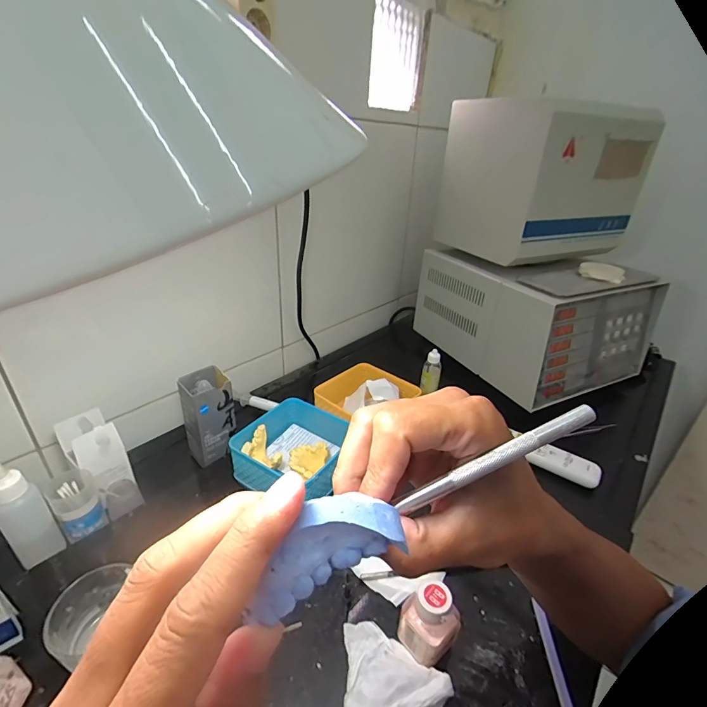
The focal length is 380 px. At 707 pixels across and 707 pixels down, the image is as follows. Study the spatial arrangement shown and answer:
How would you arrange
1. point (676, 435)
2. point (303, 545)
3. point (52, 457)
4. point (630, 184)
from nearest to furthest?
point (303, 545), point (52, 457), point (630, 184), point (676, 435)

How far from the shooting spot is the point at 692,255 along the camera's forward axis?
3.001ft

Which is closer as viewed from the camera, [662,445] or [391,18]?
[391,18]

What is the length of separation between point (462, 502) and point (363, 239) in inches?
37.38

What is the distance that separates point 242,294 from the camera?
718 millimetres

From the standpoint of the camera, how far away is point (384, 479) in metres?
0.158

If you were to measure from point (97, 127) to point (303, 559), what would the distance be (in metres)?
0.146

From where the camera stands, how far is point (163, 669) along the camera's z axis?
9.2cm

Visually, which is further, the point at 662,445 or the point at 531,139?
the point at 662,445

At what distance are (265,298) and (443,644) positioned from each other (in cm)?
57.9

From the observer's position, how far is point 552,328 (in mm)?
629

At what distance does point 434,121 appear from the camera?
80.7cm

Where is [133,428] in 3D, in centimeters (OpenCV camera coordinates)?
(-35.1, 12.0, 61.0)

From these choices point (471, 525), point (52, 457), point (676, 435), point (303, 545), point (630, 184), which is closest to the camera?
point (303, 545)

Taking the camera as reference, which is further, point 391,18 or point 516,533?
point 391,18

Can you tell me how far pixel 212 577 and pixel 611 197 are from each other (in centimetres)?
82.8

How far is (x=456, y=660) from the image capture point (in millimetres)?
346

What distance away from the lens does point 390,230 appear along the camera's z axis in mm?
981

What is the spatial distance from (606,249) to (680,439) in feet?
2.088

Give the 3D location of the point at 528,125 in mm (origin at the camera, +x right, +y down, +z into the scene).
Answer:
(262, -343, 574)

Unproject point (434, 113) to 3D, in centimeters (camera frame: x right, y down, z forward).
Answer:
(17.0, -50.5, 80.3)

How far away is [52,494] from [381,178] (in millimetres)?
875

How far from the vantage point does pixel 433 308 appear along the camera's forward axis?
0.851 m
